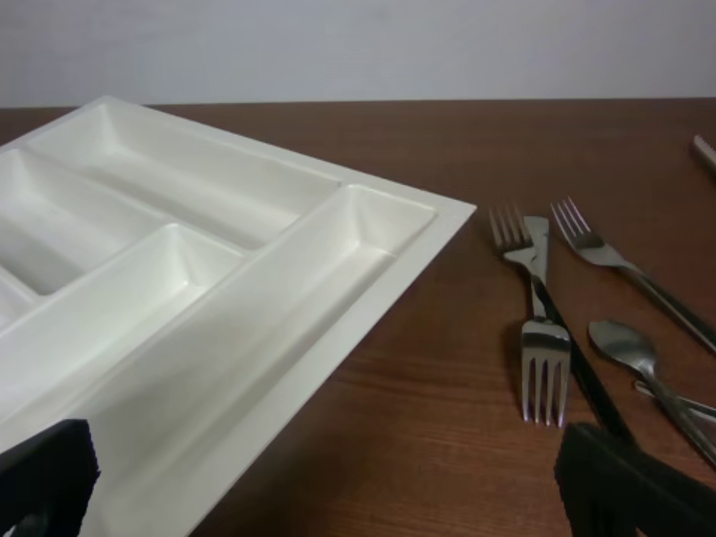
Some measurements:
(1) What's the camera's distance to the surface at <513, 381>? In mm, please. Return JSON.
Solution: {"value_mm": 278}
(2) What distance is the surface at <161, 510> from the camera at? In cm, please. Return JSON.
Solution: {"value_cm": 18}
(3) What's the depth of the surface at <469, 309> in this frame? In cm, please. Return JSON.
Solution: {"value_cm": 32}
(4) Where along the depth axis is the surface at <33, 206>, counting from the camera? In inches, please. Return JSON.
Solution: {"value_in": 17}
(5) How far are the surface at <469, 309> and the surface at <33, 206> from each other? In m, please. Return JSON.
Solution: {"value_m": 0.41}
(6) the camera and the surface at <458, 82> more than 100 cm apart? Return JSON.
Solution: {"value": false}
